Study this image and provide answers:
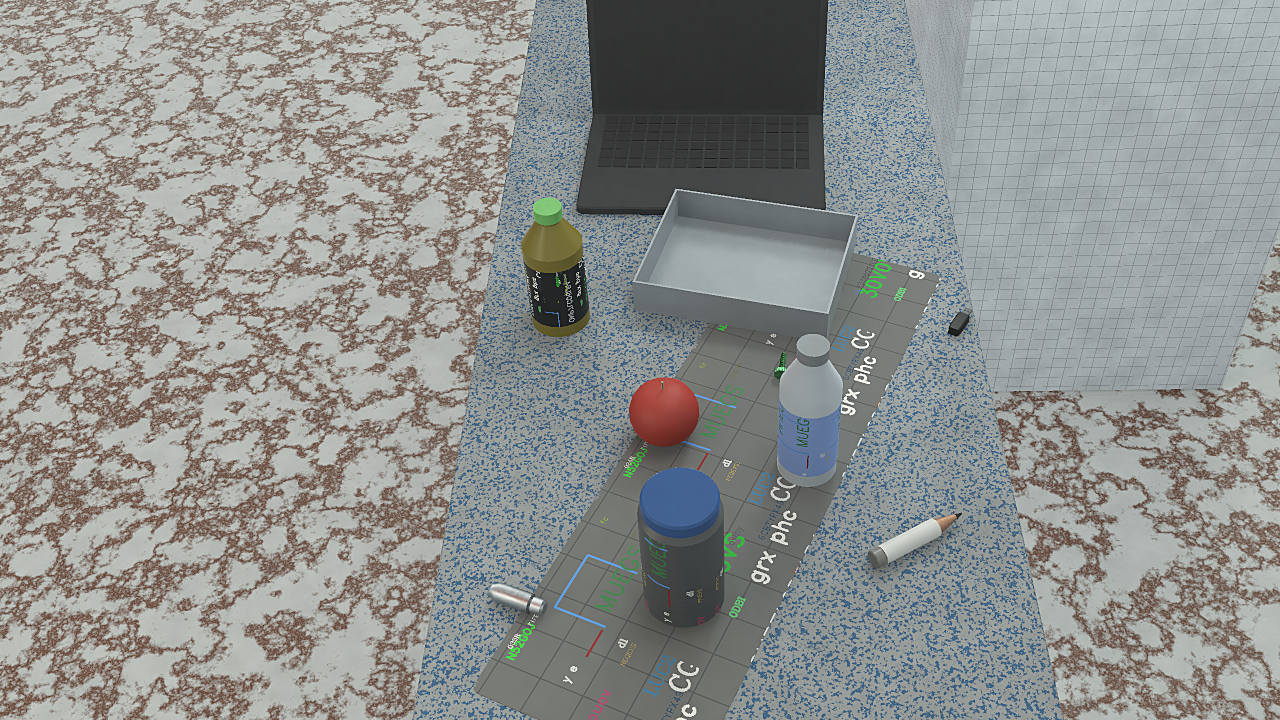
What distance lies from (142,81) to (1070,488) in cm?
248.6

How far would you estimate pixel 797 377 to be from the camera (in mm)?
1204

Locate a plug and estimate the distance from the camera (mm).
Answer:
(959, 322), 1424 mm

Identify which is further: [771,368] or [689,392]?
[771,368]

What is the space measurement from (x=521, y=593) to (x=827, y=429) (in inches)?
12.57

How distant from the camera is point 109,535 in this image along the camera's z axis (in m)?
2.324

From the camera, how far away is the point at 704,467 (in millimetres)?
1310

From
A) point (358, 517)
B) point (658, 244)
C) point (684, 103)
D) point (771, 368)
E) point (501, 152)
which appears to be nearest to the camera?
point (771, 368)

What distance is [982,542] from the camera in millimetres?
1228

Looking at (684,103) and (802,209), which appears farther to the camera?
(684,103)

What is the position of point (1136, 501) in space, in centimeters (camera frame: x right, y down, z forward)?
(84.9, 24.2, 226.3)

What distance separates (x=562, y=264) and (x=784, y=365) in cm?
25.6

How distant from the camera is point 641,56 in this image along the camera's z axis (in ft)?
5.552

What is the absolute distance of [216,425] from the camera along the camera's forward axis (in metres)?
2.503

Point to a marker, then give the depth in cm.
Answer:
(909,540), 121.3 cm

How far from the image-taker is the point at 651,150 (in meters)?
1.676

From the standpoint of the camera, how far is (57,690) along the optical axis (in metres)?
2.102

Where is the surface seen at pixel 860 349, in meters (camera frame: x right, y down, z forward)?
(0.236, -0.011, 1.418)

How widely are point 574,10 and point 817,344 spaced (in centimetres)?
95.4
